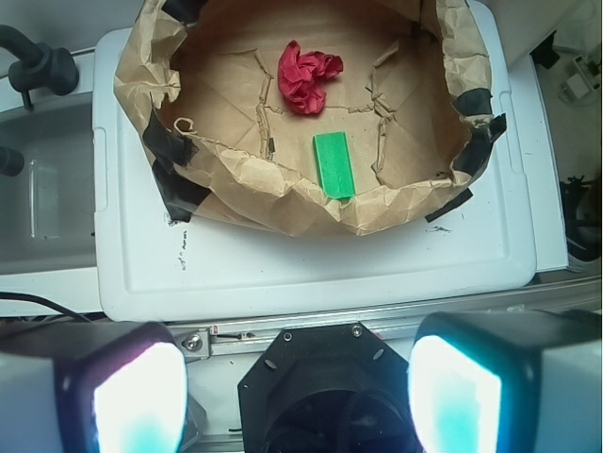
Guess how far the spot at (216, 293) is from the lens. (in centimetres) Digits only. 27.9
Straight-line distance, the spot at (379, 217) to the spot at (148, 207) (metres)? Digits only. 0.210
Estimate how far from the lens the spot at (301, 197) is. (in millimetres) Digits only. 177
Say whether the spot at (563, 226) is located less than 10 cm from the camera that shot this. no
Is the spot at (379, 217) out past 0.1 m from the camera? yes
